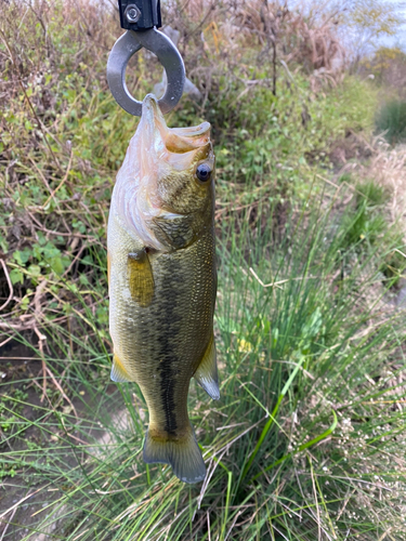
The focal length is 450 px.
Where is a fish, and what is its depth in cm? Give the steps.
Pixel: (166, 282)
Edge pixels: (149, 94), (182, 480)
Size in the image = sqrt((182 - 149)**2 + (480 - 94)**2) = 387 px
True size ~ 26.0 cm
Depth = focal length * true size / size in the image = 450 * 26.0 / 387 = 30.2 cm
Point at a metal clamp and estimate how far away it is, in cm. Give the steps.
Pixel: (164, 57)
Edge pixels: (119, 38), (175, 104)
Size in the image = sqrt((175 - 119)**2 + (104 - 38)**2) = 87 px
True size ~ 5.3 cm
Depth = focal length * true size / size in the image = 450 * 5.3 / 87 = 27.4 cm
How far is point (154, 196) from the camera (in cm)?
30.2
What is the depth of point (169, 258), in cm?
29.9
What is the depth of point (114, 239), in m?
0.304
